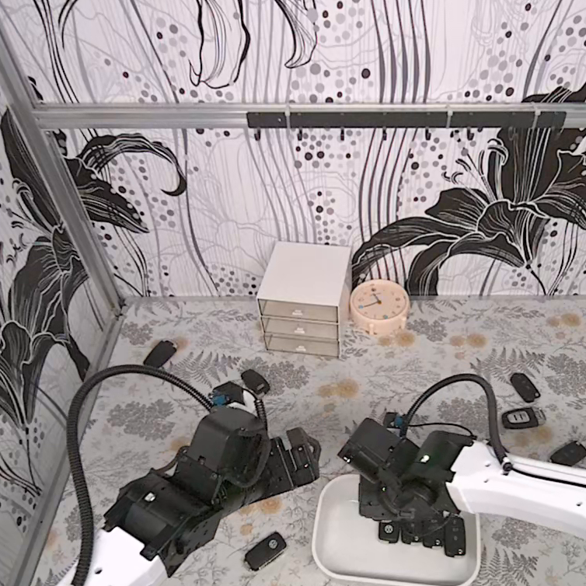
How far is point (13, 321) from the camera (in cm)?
91.5
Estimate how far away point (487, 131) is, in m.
0.991
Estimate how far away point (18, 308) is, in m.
0.933
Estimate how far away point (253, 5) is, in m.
0.826
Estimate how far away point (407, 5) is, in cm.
83.0
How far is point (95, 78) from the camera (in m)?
0.900
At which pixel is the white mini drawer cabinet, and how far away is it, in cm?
(302, 297), 104.1 cm
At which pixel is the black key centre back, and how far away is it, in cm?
(252, 378), 109.3 cm
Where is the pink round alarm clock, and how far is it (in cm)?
(378, 308), 118.7 cm
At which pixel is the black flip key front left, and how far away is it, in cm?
(263, 552), 88.2 cm
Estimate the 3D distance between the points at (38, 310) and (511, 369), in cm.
87.7
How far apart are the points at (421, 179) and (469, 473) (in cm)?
65.4
